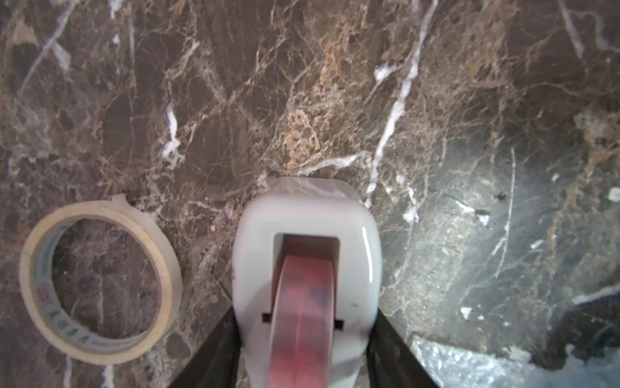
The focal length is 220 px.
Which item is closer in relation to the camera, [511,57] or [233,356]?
[233,356]

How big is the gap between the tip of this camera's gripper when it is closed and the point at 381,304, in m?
0.06

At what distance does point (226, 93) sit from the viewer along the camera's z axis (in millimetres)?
116

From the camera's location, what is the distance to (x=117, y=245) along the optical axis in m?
0.13

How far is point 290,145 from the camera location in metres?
0.12

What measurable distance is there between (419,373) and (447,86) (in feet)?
0.39

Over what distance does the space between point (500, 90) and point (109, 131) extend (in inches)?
8.22

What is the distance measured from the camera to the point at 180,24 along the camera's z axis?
113 millimetres

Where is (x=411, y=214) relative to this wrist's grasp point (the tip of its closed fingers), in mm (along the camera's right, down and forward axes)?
(59, -40, 23)

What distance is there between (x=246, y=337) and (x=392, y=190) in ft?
0.31

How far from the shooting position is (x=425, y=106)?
112mm

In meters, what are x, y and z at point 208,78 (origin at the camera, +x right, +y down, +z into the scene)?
(-0.050, -0.058, 0.115)

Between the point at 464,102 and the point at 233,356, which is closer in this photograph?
the point at 233,356

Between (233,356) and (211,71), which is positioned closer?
(233,356)

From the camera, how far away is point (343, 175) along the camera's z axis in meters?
0.12

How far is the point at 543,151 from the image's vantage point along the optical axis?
11.2 cm

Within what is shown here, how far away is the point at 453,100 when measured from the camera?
111 millimetres

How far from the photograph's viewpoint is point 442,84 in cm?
11.0

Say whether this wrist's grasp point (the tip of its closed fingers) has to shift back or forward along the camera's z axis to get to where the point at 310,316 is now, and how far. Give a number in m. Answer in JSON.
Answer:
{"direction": "back", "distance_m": 0.027}

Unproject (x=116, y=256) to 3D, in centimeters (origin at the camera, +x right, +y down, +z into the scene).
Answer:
(-11.2, 3.5, 13.0)

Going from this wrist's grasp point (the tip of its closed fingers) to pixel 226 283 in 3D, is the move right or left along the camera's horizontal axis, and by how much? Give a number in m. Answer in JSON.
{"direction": "left", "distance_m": 0.045}

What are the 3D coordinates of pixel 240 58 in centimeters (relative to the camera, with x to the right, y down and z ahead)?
(-3.2, -6.6, 11.3)

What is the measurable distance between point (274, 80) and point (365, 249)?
0.299ft

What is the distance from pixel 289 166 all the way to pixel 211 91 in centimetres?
5.6

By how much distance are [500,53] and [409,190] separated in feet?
0.25
